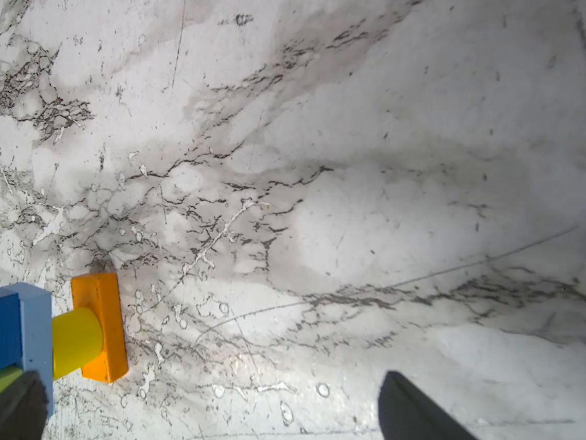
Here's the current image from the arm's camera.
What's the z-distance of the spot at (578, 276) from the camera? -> From the viewpoint of this photo, the spot at (578, 276) is 4.9 in away.
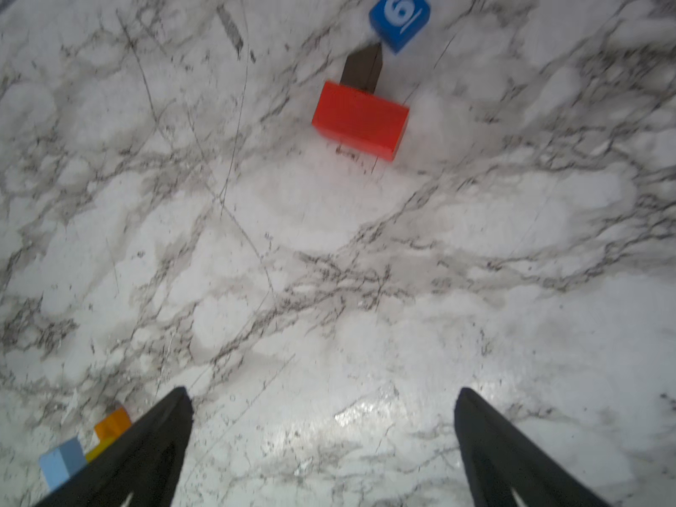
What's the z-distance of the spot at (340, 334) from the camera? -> From the viewpoint of this photo, the spot at (340, 334) is 9.2 in away.
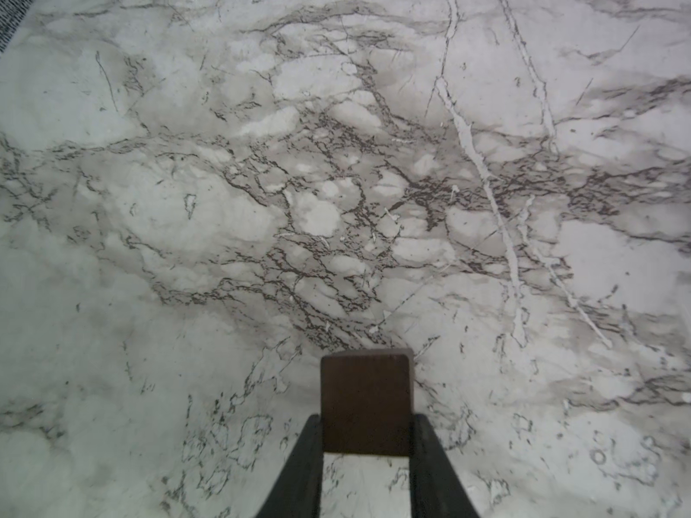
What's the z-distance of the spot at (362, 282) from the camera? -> From the viewpoint of this photo, the spot at (362, 282) is 6.2 in away.
